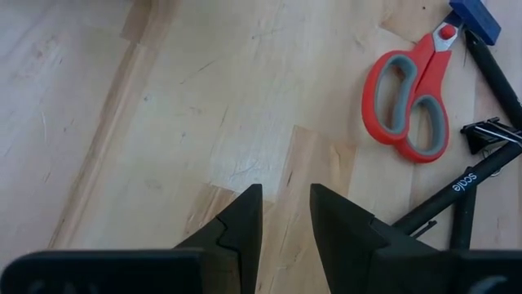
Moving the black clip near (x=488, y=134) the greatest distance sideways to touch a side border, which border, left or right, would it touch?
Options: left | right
left
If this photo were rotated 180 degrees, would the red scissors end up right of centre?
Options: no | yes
no
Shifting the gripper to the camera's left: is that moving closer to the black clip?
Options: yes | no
no
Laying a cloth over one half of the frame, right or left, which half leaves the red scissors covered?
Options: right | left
right
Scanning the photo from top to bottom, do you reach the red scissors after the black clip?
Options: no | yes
no
